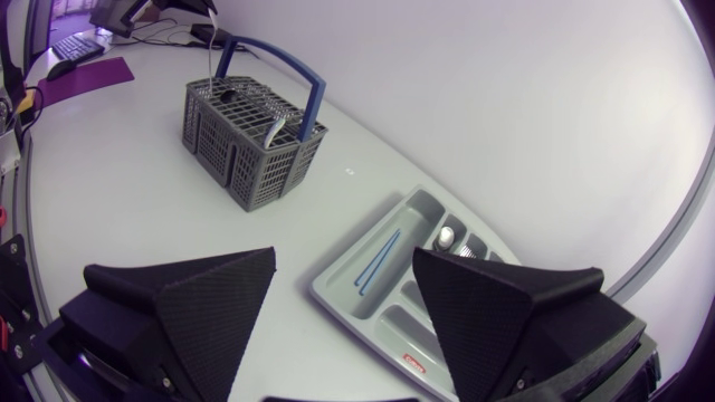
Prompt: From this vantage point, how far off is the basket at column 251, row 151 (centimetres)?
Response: Somewhere near 30.8 centimetres.

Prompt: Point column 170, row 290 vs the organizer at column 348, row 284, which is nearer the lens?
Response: Pretty sure it's point column 170, row 290.

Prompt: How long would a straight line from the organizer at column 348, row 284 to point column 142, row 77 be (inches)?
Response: Somewhere around 29.1 inches.

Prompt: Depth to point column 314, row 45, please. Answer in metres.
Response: 0.789 metres or so.

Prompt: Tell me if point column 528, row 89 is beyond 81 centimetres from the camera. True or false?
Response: False

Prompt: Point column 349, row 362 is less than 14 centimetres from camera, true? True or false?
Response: False

